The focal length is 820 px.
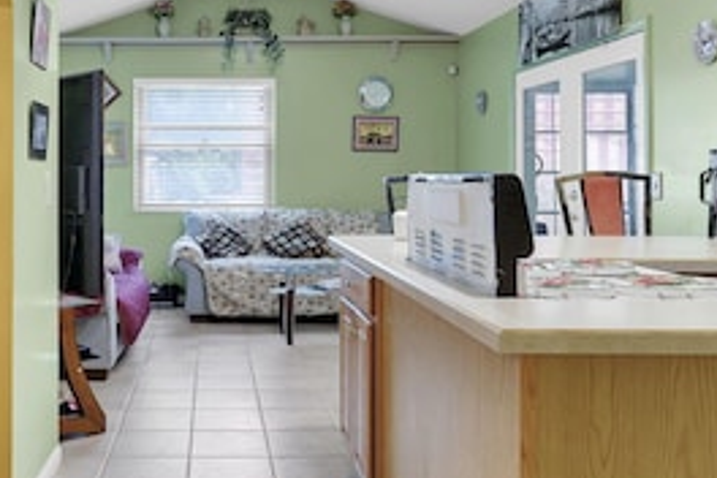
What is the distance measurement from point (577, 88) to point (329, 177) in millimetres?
2709

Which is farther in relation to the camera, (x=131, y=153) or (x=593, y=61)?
(x=131, y=153)

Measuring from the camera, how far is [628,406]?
1609mm

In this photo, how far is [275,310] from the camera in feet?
21.8

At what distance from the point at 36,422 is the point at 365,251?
1372 millimetres

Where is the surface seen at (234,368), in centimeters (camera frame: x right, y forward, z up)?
(-80, 512, -81)

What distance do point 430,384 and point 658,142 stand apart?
3.22m

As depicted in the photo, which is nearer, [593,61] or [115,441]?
[115,441]

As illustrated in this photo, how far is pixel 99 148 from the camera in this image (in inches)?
138

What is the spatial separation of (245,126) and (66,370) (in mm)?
4353

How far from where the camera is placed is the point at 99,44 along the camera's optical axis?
7.27m

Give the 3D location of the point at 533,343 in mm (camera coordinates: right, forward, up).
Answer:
(278, 1464, -171)

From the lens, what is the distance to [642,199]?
451 cm

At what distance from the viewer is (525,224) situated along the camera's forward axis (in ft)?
5.94

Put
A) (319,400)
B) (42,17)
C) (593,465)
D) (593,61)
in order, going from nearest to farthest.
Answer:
1. (593,465)
2. (42,17)
3. (319,400)
4. (593,61)

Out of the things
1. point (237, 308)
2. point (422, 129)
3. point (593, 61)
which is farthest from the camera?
point (422, 129)

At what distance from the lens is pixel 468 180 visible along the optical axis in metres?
1.96

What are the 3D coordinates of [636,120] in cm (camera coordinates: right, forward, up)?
(156, 511, 70)

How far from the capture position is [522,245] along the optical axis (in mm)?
1802

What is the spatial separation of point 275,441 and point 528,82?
155 inches

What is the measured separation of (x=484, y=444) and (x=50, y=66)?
2204 millimetres

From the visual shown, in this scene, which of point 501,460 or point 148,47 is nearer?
point 501,460

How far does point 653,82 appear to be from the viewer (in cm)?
490
